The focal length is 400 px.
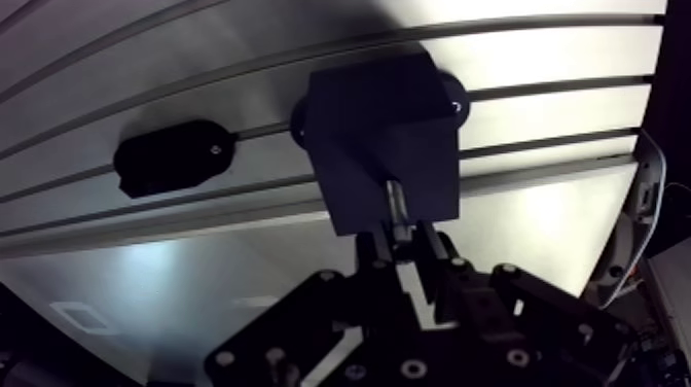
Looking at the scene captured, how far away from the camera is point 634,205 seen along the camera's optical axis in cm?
29.1

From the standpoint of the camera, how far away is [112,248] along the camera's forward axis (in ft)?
1.154

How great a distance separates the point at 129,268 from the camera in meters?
0.377

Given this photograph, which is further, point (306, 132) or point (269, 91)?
point (269, 91)

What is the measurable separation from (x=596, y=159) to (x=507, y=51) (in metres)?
0.139

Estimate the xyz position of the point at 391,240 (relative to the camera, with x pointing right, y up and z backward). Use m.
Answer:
(0.027, -0.019, -0.174)

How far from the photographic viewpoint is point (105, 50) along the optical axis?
219mm

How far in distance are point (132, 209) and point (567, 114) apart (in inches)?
14.68

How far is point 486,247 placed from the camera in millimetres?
341

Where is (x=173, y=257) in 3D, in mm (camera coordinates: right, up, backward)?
(-154, -59, -362)

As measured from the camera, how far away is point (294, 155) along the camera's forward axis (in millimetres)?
285

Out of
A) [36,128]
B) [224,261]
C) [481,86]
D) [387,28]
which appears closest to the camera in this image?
[387,28]

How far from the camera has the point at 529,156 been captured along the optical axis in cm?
27.8

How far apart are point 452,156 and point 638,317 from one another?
2370 mm

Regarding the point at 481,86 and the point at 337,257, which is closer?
the point at 481,86

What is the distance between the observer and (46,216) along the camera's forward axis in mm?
341

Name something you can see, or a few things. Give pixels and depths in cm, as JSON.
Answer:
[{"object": "dark block", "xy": [375, 112], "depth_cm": 19.3}]

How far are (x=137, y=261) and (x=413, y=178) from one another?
30.4cm
